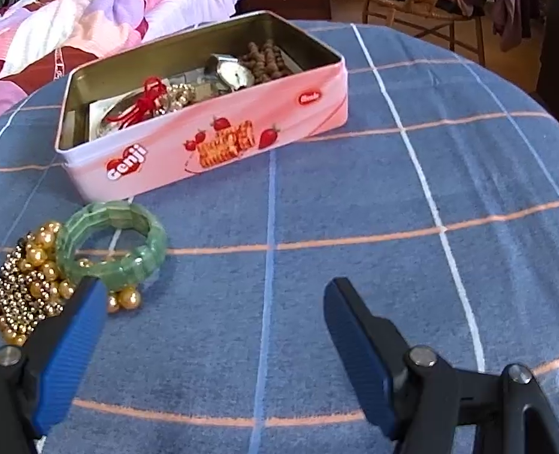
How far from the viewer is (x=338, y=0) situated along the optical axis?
6.798 feet

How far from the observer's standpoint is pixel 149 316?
16.6 cm

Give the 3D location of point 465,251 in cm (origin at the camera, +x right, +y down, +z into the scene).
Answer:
(9.6, 1.5, 17.1)

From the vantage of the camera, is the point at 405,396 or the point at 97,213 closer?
the point at 405,396

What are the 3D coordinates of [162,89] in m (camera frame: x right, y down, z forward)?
(-0.089, -0.107, 0.260)

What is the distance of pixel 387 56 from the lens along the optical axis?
30.2 centimetres

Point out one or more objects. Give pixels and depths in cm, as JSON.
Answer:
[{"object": "open pink tin", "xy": [204, 133], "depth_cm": 21.2}]

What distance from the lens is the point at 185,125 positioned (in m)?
0.203

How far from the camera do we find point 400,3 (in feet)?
3.118

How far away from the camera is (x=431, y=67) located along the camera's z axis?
0.282 meters

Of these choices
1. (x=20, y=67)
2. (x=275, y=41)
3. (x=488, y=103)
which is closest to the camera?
(x=488, y=103)

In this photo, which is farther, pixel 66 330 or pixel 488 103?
pixel 488 103

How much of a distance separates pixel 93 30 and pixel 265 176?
0.726m

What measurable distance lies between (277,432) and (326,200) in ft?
0.412

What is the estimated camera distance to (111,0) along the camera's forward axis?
75.1cm

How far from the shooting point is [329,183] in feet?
0.705

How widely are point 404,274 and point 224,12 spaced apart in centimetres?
173.7

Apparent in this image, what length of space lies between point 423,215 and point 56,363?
18.1 centimetres
